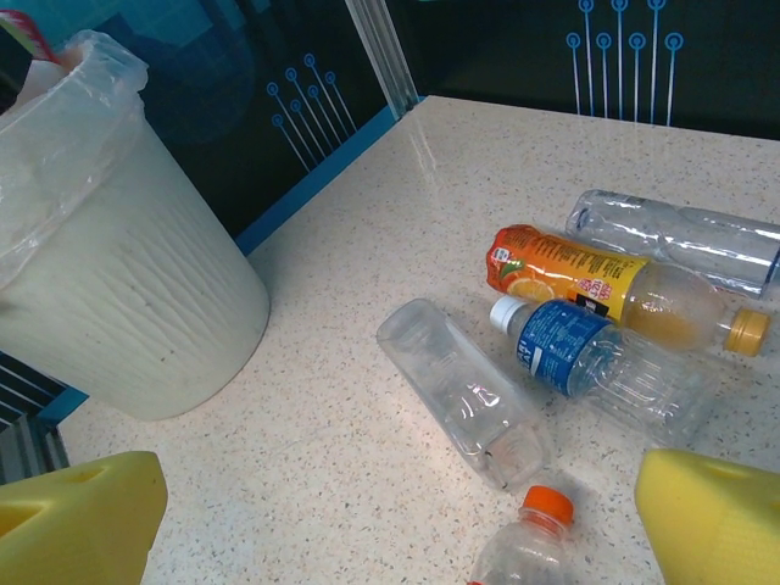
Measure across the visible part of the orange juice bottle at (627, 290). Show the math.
Real size ≈ 5.1 cm
Opposite edges: (617, 322), (639, 257)
Apparent size = sqrt((639 - 617)^2 + (322 - 257)^2) = 69 px
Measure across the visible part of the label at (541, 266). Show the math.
Real size ≈ 11.5 cm
Opposite edges: (489, 252), (626, 290)
Apparent size = sqrt((626 - 489)^2 + (290 - 252)^2) = 142 px
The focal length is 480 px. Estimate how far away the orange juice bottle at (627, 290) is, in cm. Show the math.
Distance from the camera = focal length * real size / apparent size = 480 * 5.1 / 69 = 35.5 cm
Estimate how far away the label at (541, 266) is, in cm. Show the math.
Distance from the camera = focal length * real size / apparent size = 480 * 11.5 / 142 = 38.9 cm
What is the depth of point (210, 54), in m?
0.61
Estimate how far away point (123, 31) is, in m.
0.54
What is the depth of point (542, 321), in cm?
34.4
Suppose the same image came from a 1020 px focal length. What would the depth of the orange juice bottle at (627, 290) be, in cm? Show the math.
Distance from the camera = focal length * real size / apparent size = 1020 * 5.1 / 69 = 75.4 cm
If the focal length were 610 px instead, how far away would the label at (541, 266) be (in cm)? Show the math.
Distance from the camera = focal length * real size / apparent size = 610 * 11.5 / 142 = 49.4 cm
